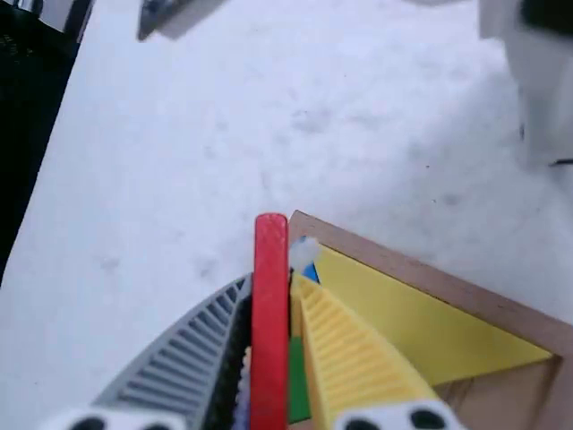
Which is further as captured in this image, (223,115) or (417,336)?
(223,115)

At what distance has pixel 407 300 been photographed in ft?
0.508

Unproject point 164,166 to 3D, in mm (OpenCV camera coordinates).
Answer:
(-81, -33, 267)

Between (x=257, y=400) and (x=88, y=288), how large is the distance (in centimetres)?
21.8

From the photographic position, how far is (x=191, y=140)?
0.847 feet

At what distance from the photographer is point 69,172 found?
1.094ft

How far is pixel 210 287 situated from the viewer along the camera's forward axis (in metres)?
0.221

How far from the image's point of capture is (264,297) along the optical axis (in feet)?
0.374

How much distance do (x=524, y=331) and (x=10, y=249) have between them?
418 millimetres

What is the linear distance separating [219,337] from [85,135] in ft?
0.961

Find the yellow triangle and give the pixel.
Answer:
(403, 314)

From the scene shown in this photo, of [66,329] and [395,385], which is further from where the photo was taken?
[66,329]

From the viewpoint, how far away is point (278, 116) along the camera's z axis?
22.2 cm

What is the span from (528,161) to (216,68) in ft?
0.620

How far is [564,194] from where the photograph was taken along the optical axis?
0.469ft

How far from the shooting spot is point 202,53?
27.1 cm

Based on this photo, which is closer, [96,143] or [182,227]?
[182,227]

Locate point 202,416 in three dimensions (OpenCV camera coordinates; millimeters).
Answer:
(-16, 37, 76)
